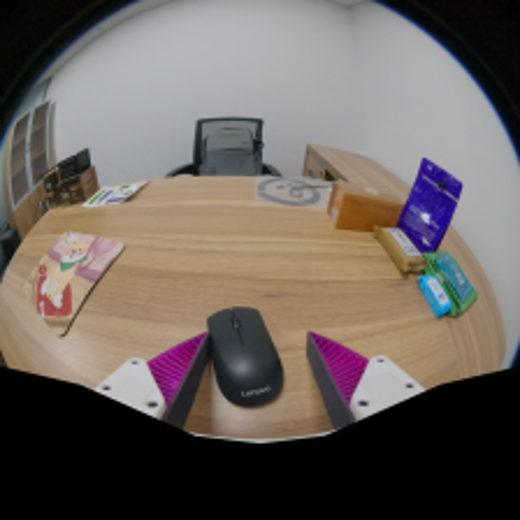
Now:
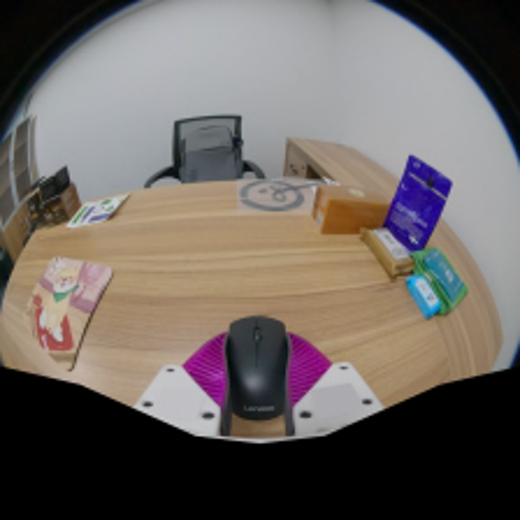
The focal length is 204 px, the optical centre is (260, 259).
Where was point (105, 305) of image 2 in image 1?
[111, 275]
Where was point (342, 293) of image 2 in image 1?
[353, 284]
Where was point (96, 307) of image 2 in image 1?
[101, 277]
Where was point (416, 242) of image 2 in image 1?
[428, 244]
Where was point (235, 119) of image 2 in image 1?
[257, 122]
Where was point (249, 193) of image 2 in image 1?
[267, 188]
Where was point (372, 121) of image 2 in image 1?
[390, 132]
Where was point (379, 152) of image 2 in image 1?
[396, 162]
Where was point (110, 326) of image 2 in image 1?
[113, 295]
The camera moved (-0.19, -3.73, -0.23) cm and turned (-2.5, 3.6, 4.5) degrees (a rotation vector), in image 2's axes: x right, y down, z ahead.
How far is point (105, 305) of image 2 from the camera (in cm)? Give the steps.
In image 1: (111, 275)
Lens distortion: too large to triangulate
Depth by eye ≈ 23.4 cm
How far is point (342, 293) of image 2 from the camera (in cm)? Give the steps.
In image 1: (353, 284)
Lens distortion: too large to triangulate
Depth by eye ≈ 28.3 cm
